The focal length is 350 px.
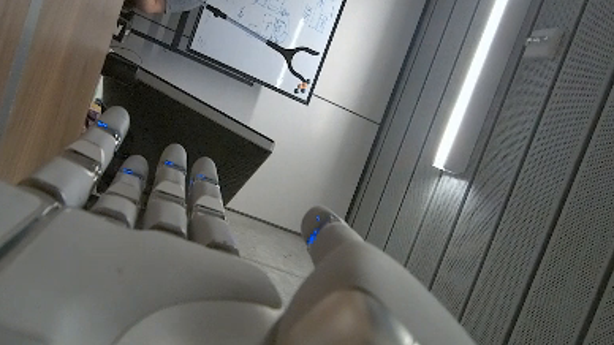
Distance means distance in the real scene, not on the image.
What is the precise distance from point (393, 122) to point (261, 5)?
1.214m

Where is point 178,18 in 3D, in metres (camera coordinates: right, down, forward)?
(-0.725, -0.804, 1.823)

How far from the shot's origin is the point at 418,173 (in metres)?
2.301

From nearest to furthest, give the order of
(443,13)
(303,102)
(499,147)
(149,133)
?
(149,133)
(499,147)
(303,102)
(443,13)

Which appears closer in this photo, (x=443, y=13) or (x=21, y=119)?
(x=21, y=119)

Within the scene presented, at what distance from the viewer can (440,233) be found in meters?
2.044

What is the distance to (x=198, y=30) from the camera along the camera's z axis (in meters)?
1.898

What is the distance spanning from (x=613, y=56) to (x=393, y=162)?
1173 mm

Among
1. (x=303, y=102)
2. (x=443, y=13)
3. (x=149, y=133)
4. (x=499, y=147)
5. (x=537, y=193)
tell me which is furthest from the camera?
(x=443, y=13)

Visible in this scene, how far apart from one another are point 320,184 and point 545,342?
1.489 m

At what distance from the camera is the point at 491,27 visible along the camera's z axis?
1931mm

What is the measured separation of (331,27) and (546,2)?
1021 millimetres

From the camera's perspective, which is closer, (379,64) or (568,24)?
(568,24)

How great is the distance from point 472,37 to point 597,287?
4.426 ft

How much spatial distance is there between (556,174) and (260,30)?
1530 millimetres

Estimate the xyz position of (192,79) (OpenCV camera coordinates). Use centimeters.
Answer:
(-73.9, -55.0, 211.9)

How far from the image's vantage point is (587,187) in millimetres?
1532

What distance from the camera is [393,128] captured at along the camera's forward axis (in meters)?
2.627

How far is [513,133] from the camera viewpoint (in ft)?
6.040

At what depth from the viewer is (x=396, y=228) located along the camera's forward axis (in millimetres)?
2336

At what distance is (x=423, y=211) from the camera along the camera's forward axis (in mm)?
2191

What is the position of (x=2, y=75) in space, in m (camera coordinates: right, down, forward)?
(-0.201, -0.059, 0.194)

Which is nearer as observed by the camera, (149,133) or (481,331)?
(149,133)
